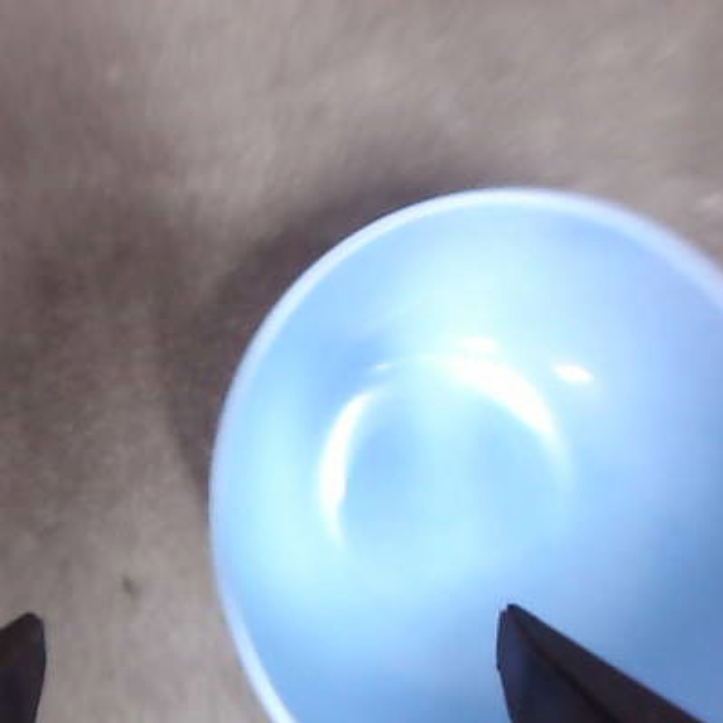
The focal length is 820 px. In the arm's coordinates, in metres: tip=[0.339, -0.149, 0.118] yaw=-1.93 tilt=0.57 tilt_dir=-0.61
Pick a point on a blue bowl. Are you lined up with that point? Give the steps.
Blue bowl: at (511, 397)
Where the gripper would land: (248, 625)
Error right in the picture: about 0.075 m
Error up in the picture: about 0.057 m
Picture right, in the arm's axes = (cos(yaw), sin(yaw)) = (cos(-1.93), sin(-1.93)) = (-0.352, -0.936)
Picture up, in the arm's axes = (-sin(yaw), cos(yaw)) = (0.936, -0.352)
Move = error right * picture right + error up * picture up = 0.075 * (-0.352, -0.936) + 0.057 * (0.936, -0.352) = (0.027, -0.090) m
Goal = tip + move = (0.339, -0.149) + (0.027, -0.090) = (0.366, -0.239) m
Length of the move = sqrt(0.027^2 + (-0.090)^2) = 0.094 m
Lined up (within 0.02 m)? 0.094 >= 0.02, so no
